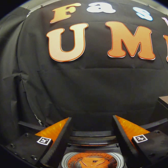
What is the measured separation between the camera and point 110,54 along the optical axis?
1.529ft

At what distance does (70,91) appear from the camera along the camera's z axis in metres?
0.596

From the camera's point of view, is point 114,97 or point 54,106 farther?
point 54,106

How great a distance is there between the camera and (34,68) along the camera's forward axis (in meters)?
0.572

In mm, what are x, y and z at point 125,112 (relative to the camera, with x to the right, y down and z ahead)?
(328, 262, 565)

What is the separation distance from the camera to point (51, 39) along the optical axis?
0.493m

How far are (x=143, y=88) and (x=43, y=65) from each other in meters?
0.775

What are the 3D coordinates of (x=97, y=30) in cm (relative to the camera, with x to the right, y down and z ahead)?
(7.6, -40.4, 42.5)

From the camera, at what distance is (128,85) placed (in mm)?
503

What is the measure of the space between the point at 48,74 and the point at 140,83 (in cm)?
67.1

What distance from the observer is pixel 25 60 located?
52.8 cm

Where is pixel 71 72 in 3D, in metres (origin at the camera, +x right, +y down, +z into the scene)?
(-0.084, -0.089, 0.550)

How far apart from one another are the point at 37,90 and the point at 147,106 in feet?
3.080

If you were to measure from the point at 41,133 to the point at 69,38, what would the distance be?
58.5 cm

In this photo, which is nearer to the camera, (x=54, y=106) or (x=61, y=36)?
(x=61, y=36)

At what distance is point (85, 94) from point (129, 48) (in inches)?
18.42

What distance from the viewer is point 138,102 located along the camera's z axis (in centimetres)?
52.2

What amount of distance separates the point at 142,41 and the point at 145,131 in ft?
1.963

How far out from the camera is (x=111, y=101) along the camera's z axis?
0.559 meters

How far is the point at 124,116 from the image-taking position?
577 mm
